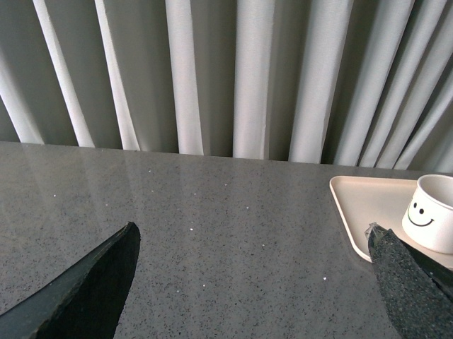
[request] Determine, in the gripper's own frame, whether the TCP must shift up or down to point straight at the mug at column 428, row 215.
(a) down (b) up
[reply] a
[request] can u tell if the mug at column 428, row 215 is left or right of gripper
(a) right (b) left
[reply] a
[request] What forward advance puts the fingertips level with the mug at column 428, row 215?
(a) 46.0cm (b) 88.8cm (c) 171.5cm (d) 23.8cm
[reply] d
